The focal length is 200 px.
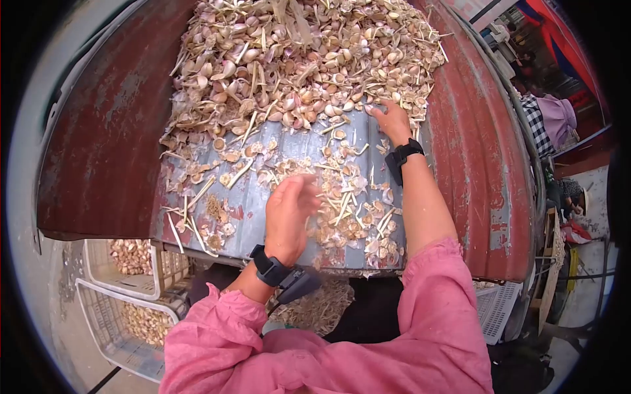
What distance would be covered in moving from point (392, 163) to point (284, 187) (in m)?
0.236

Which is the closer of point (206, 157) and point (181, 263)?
point (206, 157)

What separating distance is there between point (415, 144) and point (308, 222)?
240 mm

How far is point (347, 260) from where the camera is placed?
361 mm

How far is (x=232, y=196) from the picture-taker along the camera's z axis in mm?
346

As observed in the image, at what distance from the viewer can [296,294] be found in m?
0.262

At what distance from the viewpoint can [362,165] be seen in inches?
16.26

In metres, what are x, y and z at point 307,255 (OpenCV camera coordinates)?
(-0.014, 0.101, 0.342)

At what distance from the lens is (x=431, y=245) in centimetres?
25.9

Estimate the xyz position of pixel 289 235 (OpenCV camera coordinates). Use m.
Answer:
(-0.033, 0.049, 0.250)

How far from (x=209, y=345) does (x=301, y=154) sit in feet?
1.217

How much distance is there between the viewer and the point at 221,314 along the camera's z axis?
0.219 m

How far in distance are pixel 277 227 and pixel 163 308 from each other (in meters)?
0.467

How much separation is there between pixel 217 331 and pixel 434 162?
524 millimetres

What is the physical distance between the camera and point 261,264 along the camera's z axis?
24.1 centimetres

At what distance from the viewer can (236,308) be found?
0.220m

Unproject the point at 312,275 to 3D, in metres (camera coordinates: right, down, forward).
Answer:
(-0.004, 0.109, 0.263)

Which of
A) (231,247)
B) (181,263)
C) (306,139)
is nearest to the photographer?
(231,247)

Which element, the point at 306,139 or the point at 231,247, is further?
the point at 306,139

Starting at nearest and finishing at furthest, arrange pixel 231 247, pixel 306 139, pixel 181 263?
pixel 231 247 < pixel 306 139 < pixel 181 263

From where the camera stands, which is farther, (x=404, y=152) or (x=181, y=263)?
(x=181, y=263)

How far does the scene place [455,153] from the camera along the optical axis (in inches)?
13.55

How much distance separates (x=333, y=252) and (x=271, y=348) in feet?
0.801
